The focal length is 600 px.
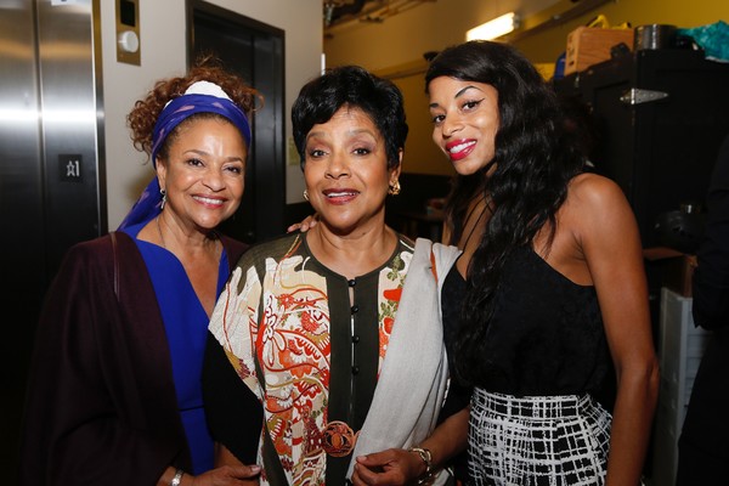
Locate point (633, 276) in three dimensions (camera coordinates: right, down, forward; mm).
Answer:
(621, 77, 1386)

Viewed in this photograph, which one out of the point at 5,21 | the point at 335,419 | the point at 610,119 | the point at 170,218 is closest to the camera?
the point at 335,419

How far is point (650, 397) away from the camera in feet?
4.68

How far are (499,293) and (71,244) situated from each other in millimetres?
1979

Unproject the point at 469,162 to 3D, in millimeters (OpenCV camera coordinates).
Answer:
(270, -208, 1546)

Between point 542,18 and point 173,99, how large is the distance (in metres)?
5.09

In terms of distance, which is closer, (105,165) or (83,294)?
(83,294)

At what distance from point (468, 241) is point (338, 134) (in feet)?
1.81

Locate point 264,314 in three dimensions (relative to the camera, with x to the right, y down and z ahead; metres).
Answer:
(-0.24, 0.17, 1.44)

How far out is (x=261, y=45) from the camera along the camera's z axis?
13.2 feet

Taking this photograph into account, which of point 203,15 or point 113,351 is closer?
point 113,351

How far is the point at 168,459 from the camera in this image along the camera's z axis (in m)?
1.48

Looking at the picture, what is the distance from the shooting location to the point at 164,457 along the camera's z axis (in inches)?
58.3

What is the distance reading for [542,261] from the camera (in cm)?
145

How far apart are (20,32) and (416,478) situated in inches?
91.3

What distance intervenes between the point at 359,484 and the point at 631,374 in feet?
2.23

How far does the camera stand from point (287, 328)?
1.42m

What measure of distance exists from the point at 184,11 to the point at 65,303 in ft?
6.68

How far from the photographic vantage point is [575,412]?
4.81ft

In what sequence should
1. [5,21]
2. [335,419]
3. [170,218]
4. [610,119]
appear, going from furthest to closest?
[610,119] > [5,21] > [170,218] > [335,419]

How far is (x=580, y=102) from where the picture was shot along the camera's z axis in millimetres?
3328

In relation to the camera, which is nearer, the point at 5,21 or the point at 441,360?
the point at 441,360

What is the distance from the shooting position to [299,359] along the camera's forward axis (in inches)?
55.7
